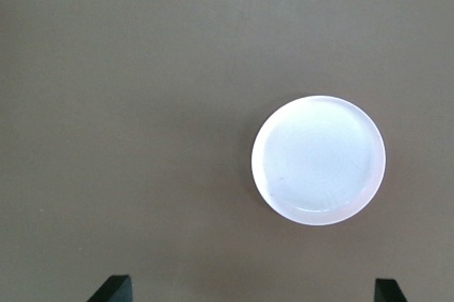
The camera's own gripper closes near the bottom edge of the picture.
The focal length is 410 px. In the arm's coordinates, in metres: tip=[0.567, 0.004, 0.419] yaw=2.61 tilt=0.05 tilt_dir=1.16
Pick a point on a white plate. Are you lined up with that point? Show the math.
White plate: pixel (319, 160)
Going straight down, the gripper lands at: (271, 132)
Offset right in the image ≈ 0.067 m
Offset up in the image ≈ -0.041 m
Image right, in the arm's axes = (cos(yaw), sin(yaw)) = (cos(2.61), sin(2.61)) = (-0.862, 0.507)
Image up, in the arm's axes = (-sin(yaw), cos(yaw)) = (-0.507, -0.862)
Move = offset right × image right + offset up × image up = 0.067 × (-0.862, 0.507) + (-0.041) × (-0.507, -0.862) = (-0.037, 0.069) m
Goal = tip + move = (0.567, 0.004) + (-0.037, 0.069) = (0.530, 0.073) m
Distance to move = √((-0.037)² + 0.069²) = 0.078 m
Lined up (within 0.02 m)? 0.078 ≥ 0.02, so no
